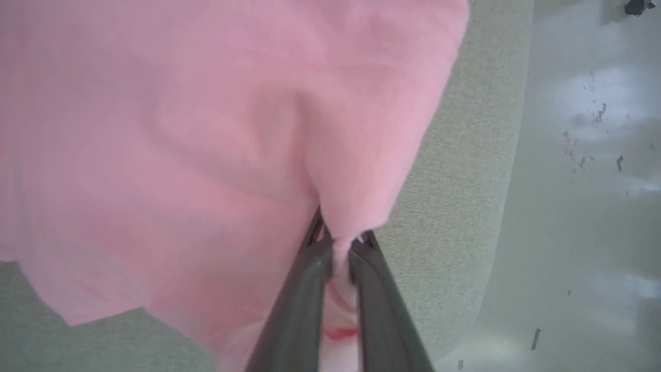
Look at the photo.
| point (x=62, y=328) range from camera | 12.0 cm |
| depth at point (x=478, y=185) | 21.3 cm |
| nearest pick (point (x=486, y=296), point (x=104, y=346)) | point (x=104, y=346) |
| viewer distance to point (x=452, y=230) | 20.8 cm |
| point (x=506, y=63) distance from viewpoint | 21.1 cm |
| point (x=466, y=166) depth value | 20.6 cm |
